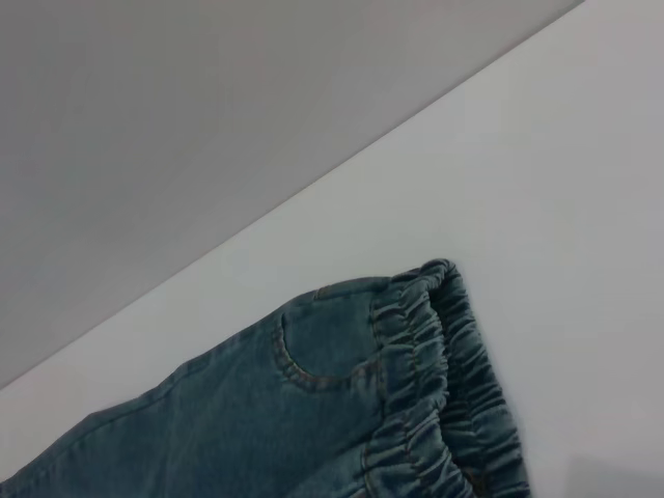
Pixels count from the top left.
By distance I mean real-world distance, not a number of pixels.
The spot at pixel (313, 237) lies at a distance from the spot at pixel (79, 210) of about 17.5 cm.
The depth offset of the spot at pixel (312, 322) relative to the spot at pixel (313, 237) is -6.3 cm.
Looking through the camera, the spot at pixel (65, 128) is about 40.2 cm away.
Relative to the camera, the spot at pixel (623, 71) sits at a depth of 34.8 cm.
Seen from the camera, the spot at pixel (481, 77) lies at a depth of 41.6 cm.
